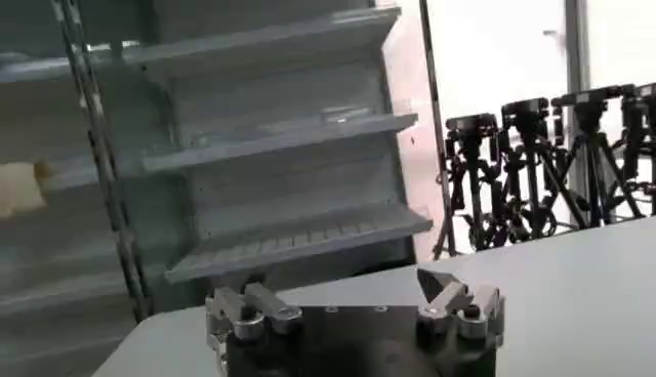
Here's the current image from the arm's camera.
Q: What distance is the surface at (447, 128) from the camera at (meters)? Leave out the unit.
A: 1.42
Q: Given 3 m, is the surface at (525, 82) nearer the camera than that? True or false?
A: true
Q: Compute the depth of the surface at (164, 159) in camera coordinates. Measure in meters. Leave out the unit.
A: 1.05
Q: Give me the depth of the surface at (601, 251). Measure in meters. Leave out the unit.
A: 0.58
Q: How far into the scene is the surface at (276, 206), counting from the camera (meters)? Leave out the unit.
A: 1.45
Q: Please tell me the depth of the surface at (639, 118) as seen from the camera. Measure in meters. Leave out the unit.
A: 1.22
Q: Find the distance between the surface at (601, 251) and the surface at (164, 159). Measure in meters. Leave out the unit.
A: 1.11
